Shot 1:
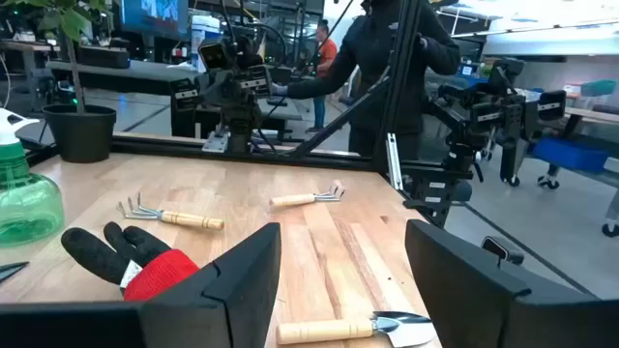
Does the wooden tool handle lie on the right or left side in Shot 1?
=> left
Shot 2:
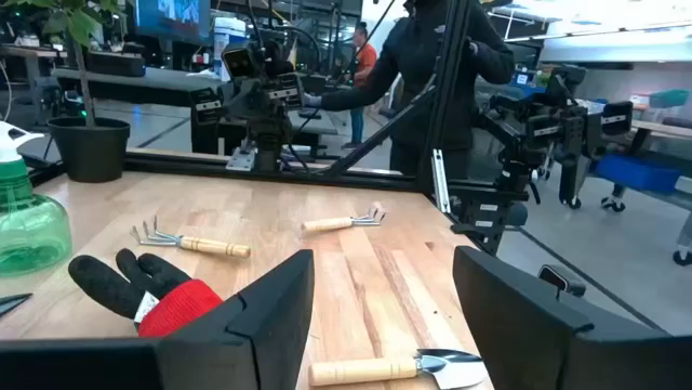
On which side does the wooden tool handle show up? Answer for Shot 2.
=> left
